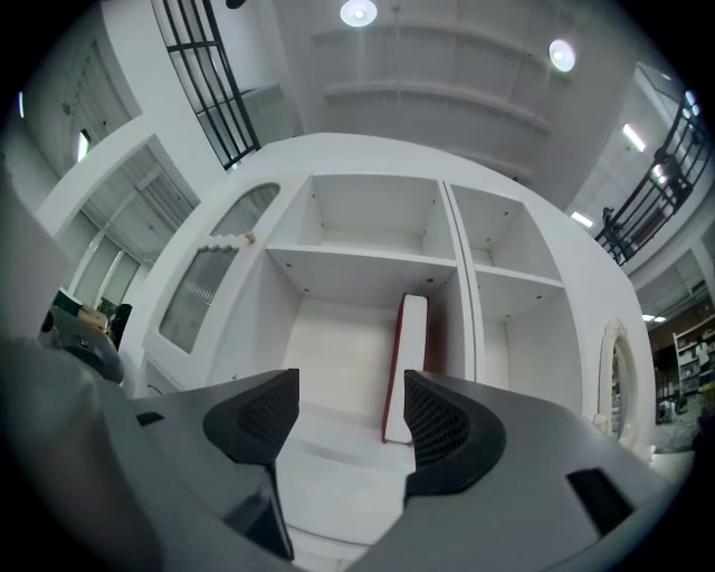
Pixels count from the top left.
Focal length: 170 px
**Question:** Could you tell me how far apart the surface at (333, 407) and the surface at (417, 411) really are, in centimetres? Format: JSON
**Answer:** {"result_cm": 40.6}

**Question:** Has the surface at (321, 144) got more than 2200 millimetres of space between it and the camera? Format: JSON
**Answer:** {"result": false}

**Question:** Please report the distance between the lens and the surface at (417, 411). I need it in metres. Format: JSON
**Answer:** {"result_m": 0.074}

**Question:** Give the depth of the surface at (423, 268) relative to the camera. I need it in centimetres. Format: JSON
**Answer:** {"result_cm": 30.5}

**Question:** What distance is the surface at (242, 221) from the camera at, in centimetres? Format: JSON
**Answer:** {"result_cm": 38.9}

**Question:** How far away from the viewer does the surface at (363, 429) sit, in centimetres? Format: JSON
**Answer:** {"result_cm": 34.9}

